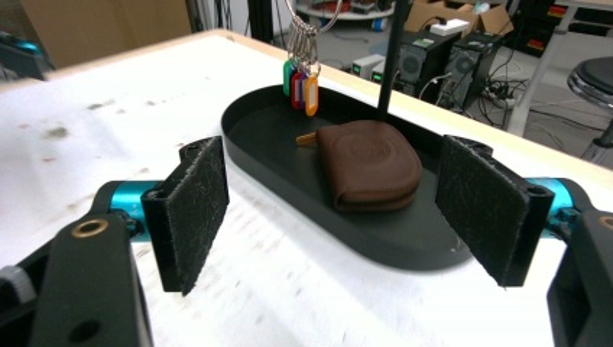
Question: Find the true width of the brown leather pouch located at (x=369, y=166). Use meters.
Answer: Maybe 0.086 m.

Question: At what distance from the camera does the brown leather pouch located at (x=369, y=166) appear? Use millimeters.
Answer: The depth is 278 mm.

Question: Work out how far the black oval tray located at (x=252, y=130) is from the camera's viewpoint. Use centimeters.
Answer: About 37.0 cm from the camera.

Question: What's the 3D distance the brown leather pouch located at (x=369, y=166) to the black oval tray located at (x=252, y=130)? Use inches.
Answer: approx 6.2 in

